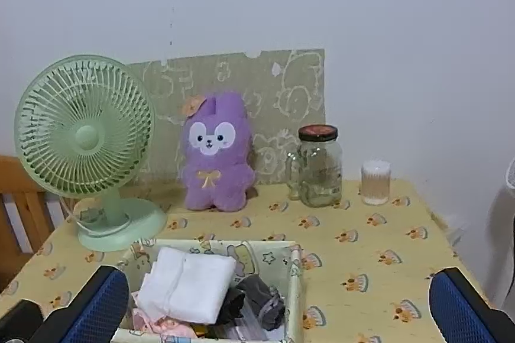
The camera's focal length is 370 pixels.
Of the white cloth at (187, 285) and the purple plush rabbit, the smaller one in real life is the white cloth.
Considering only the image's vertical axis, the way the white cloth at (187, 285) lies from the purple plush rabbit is down.
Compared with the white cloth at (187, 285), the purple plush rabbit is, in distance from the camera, farther.
